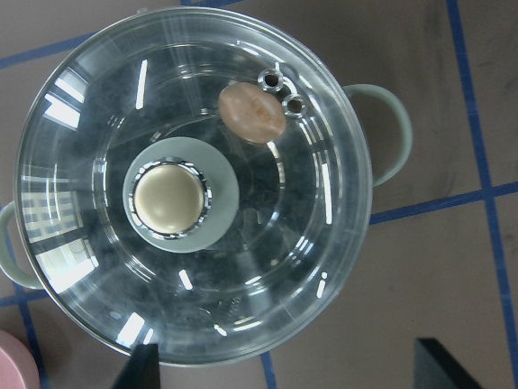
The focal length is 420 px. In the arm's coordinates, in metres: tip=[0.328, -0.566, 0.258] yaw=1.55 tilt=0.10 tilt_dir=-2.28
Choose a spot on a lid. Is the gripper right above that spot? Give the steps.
Lid: at (194, 178)
Where the gripper would land: (285, 248)
Offset right in the image ≈ -0.044 m
Offset up in the image ≈ 0.067 m
Image right, in the arm's axes = (cos(yaw), sin(yaw)) = (cos(1.55), sin(1.55)) = (0.021, 1.000)
Image up, in the arm's axes = (-sin(yaw), cos(yaw)) = (-1.000, 0.021)
Move = offset right · image right + offset up · image up = -0.044 · (0.021, 1.000) + 0.067 · (-1.000, 0.021) = (-0.068, -0.043) m
Target = tip + move = (0.328, -0.566) + (-0.068, -0.043) = (0.260, -0.609) m
Distance to move = √((-0.068)² + (-0.043)²) = 0.080 m
Lined up (within 0.02 m)? 0.080 ≥ 0.02, so no
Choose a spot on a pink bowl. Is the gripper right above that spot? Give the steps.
Pink bowl: at (0, 376)
Where the gripper would land: (285, 248)
Offset right in the image ≈ -0.296 m
Offset up in the image ≈ -0.133 m
Image right, in the arm's axes = (cos(yaw), sin(yaw)) = (cos(1.55), sin(1.55)) = (0.021, 1.000)
Image up, in the arm's axes = (-sin(yaw), cos(yaw)) = (-1.000, 0.021)
Move = offset right · image right + offset up · image up = -0.296 · (0.021, 1.000) + (-0.133) · (-1.000, 0.021) = (0.127, -0.299) m
Target = tip + move = (0.328, -0.566) + (0.127, -0.299) = (0.455, -0.865) m
Distance to move = √(0.127² + (-0.299)²) = 0.325 m
Lined up (within 0.02 m)? 0.325 ≥ 0.02, so no
